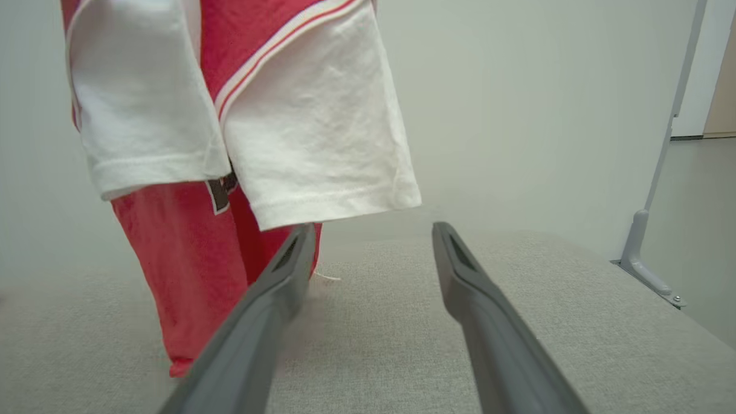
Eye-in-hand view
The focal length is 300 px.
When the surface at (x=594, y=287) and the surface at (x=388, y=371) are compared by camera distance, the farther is the surface at (x=594, y=287).
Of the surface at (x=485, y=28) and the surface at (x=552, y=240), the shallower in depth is the surface at (x=552, y=240).
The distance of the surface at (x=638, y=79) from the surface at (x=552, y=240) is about 53.6 cm.
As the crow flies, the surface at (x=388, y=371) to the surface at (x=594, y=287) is 27.8 cm.
